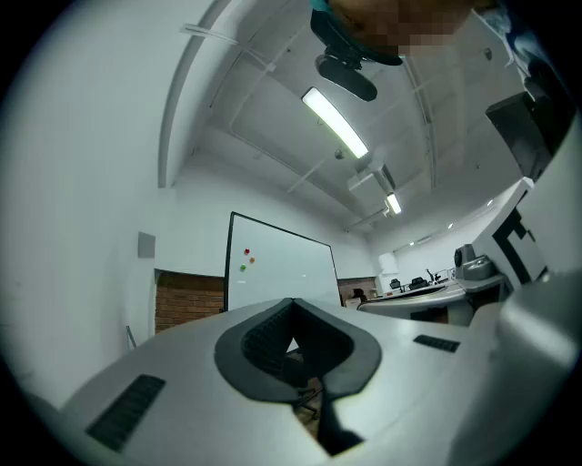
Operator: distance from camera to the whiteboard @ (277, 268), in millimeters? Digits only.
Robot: 916
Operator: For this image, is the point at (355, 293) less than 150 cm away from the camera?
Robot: No.
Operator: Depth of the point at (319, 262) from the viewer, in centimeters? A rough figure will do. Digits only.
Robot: 133
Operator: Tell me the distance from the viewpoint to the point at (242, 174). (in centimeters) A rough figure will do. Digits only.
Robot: 201
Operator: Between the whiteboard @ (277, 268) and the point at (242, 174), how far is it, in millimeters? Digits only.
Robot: 1742
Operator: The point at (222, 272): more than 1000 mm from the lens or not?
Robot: Yes.
